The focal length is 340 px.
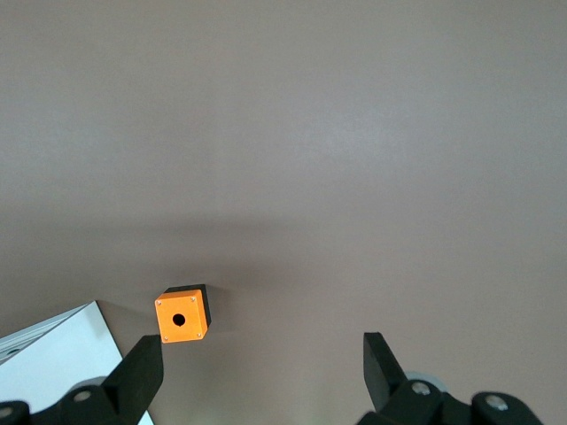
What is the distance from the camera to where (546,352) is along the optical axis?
2.078 feet

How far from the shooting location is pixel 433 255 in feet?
2.021

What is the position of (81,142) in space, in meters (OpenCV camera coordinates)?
(-0.364, -0.127, 0.607)

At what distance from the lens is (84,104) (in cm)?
59.9

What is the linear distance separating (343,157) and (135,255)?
418 mm

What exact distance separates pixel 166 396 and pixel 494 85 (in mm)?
826

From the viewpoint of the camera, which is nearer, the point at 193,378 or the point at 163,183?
the point at 163,183

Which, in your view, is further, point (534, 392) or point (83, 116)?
point (534, 392)

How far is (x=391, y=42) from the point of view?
1.880ft

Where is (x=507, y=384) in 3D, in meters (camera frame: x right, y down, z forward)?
(0.420, 0.324, 0.643)

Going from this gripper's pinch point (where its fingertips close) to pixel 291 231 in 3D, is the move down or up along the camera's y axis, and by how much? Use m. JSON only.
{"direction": "up", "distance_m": 0.028}

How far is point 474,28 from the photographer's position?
0.567 metres

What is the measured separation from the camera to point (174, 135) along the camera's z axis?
1.974ft

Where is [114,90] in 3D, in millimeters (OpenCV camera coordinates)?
(-299, -216, 595)

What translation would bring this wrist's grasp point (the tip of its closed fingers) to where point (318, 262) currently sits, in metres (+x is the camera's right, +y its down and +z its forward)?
(0.070, 0.029, 0.460)

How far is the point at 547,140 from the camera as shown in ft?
1.920

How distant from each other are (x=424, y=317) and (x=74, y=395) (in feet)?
2.078

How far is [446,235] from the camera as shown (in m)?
0.611

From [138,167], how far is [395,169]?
45.5 centimetres

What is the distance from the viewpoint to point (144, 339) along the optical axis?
0.511ft

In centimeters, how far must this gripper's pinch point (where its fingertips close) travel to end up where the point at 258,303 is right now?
48.5

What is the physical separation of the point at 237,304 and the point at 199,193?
0.216 meters

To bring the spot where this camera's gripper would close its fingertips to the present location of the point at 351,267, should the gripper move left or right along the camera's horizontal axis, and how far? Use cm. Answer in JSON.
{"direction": "right", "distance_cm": 13.0}

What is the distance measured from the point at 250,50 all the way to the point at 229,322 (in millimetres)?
489

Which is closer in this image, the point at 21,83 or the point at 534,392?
the point at 21,83

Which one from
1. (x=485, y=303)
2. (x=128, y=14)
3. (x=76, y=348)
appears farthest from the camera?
(x=485, y=303)

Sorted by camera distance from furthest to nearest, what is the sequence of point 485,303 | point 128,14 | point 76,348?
point 485,303
point 128,14
point 76,348
